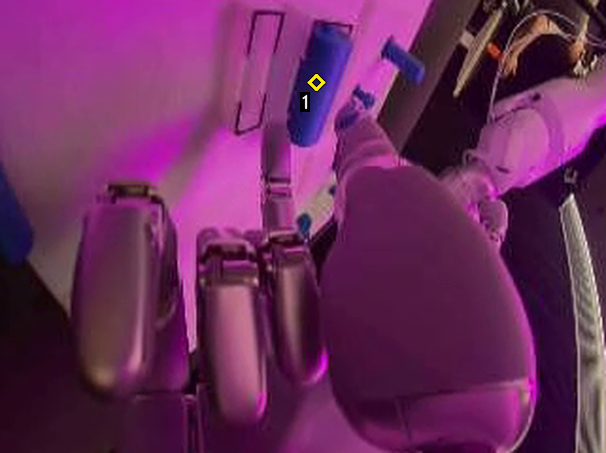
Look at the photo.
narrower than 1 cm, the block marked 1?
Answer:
no
